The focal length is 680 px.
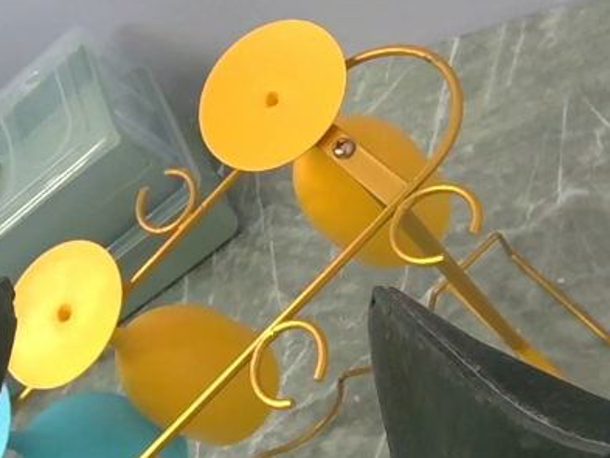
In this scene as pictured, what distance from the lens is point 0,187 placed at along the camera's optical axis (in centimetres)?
60.7

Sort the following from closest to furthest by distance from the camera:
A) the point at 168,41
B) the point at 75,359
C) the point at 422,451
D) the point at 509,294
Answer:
the point at 422,451 → the point at 75,359 → the point at 509,294 → the point at 168,41

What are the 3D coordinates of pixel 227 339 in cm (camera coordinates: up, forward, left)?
(-6.6, 40.3, 4.8)

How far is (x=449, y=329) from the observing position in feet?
0.387

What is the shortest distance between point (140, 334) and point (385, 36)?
0.459 meters

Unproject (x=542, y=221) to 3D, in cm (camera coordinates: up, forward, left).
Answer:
(0.7, 59.0, -19.4)

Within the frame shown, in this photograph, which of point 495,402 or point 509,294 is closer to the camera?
point 495,402

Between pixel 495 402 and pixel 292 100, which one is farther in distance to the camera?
pixel 292 100

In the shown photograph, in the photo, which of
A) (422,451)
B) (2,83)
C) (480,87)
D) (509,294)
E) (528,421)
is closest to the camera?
(528,421)

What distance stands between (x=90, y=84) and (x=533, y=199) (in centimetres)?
40.6

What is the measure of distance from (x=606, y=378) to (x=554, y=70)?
10.97 inches

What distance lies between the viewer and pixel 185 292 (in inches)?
28.62

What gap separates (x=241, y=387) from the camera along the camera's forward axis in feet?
1.344

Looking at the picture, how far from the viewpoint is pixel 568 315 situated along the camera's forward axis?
0.552 meters

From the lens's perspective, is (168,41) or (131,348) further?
(168,41)

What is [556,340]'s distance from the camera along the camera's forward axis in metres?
0.547

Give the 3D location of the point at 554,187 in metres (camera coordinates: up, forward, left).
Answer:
(0.036, 0.597, -0.207)

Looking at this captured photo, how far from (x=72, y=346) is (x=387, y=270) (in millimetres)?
378

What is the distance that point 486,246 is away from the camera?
58.9cm

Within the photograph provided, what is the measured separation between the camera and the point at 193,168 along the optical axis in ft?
2.105

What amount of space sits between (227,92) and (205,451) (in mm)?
426

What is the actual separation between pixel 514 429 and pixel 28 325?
29.5 centimetres

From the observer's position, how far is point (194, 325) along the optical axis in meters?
0.393
